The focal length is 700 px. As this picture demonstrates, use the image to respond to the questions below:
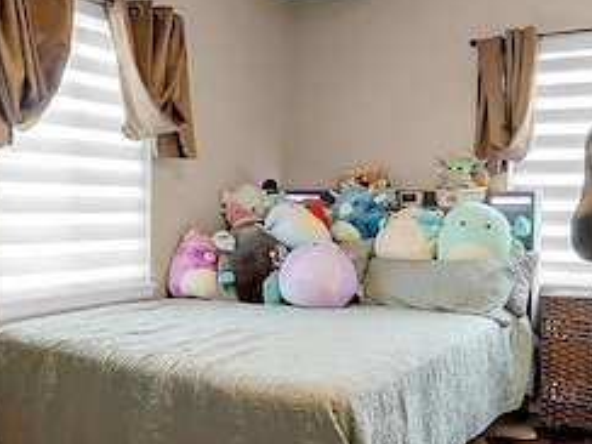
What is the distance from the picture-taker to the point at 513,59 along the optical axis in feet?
12.9

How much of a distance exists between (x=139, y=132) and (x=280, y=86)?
4.98ft

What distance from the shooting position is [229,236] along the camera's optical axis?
3.91 metres

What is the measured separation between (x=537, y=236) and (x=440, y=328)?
46.6 inches

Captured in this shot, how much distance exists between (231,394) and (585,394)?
219 cm

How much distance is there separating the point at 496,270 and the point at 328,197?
50.8 inches

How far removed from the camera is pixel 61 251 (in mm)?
3315

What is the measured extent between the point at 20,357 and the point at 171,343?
0.65 m

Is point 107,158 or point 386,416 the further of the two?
point 107,158

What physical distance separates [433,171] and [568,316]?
1.21 meters

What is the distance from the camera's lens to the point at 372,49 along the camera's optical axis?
4.54 meters

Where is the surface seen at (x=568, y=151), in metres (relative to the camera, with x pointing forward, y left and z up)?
(3.94, -1.53, 0.39)

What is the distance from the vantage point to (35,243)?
3200mm

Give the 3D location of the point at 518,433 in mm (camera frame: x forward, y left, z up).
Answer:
(3633, -1154, -1099)

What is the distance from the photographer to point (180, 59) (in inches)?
149

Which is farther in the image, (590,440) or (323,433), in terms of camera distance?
(590,440)

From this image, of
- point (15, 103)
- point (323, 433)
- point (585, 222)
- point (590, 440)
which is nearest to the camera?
point (585, 222)

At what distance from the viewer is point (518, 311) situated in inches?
138

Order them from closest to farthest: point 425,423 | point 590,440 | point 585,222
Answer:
point 585,222 < point 425,423 < point 590,440

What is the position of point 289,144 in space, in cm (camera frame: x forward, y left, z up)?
(489, 4, 54)

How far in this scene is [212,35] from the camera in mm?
4181

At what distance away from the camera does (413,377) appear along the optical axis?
7.79ft

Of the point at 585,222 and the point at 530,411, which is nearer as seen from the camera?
the point at 585,222
